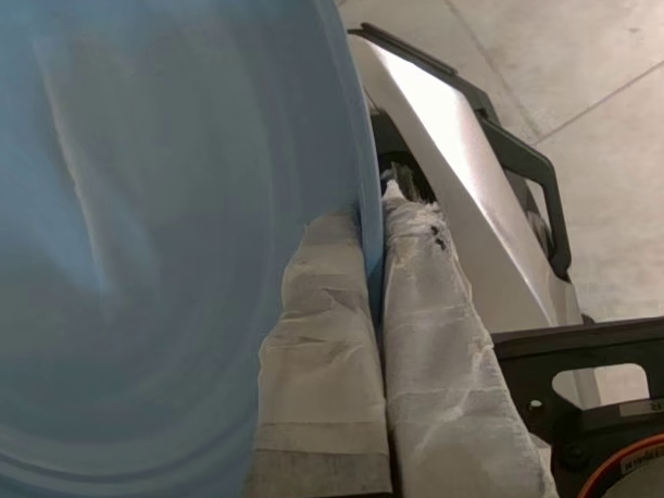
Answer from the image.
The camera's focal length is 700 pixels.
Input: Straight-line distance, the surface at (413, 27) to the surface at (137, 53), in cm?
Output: 91.0 cm
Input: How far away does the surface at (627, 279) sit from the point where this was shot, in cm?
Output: 106.8 cm
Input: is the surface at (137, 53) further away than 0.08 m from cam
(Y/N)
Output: Y
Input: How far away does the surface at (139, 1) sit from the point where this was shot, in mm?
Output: 154 mm
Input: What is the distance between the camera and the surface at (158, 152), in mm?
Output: 168 mm
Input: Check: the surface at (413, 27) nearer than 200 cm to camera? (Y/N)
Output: Y
